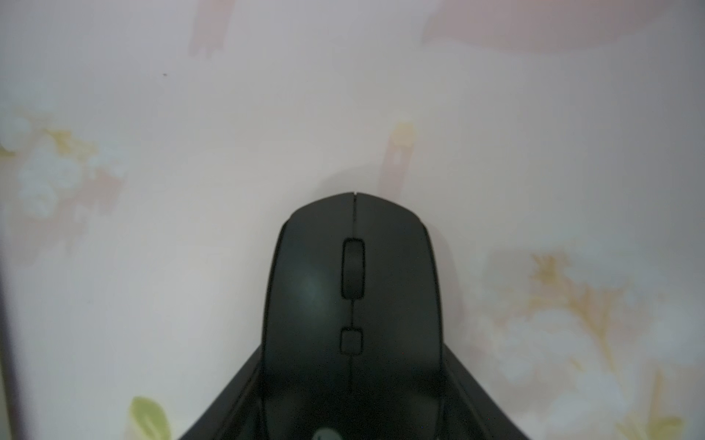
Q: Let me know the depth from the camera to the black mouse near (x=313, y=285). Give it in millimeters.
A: Roughly 80 millimeters.
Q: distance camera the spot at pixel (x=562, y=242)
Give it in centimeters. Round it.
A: It's roughly 10 centimeters from the lens.
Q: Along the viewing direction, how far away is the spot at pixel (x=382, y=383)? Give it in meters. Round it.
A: Maybe 0.07 meters.
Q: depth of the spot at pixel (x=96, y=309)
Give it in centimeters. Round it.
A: About 11 centimeters.
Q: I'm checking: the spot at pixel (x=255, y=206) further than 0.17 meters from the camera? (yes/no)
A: no
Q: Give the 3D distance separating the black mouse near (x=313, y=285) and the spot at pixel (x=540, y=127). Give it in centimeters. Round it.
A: I get 11 centimeters.
